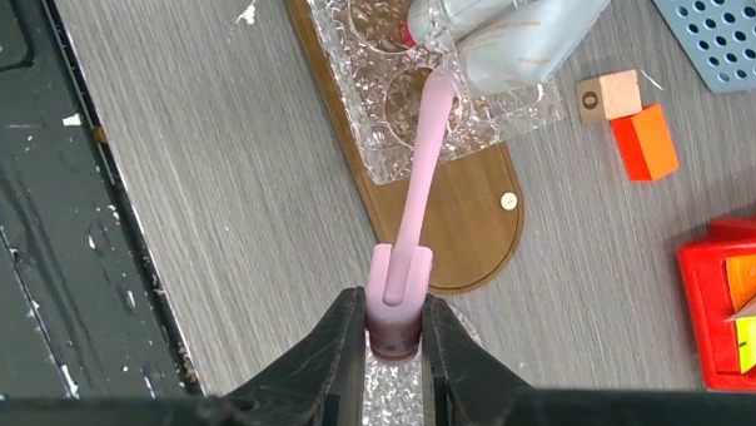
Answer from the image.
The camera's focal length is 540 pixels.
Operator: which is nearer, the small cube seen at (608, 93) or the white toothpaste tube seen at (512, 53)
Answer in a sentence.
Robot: Weighing the small cube seen at (608, 93) against the white toothpaste tube seen at (512, 53) for camera distance, the nearer is the white toothpaste tube.
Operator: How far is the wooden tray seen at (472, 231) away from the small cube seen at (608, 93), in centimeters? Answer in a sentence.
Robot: The vector from the wooden tray seen at (472, 231) to the small cube seen at (608, 93) has a length of 13.3 cm.
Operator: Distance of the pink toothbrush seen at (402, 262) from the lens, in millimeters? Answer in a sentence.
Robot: Relative to the camera, the pink toothbrush seen at (402, 262) sits at a depth of 139 mm.
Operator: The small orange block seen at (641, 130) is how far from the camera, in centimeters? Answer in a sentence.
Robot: The small orange block seen at (641, 130) appears at a camera distance of 38.1 cm.
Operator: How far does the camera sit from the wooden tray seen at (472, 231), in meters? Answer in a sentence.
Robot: In this image, the depth of the wooden tray seen at (472, 231) is roughly 0.354 m.
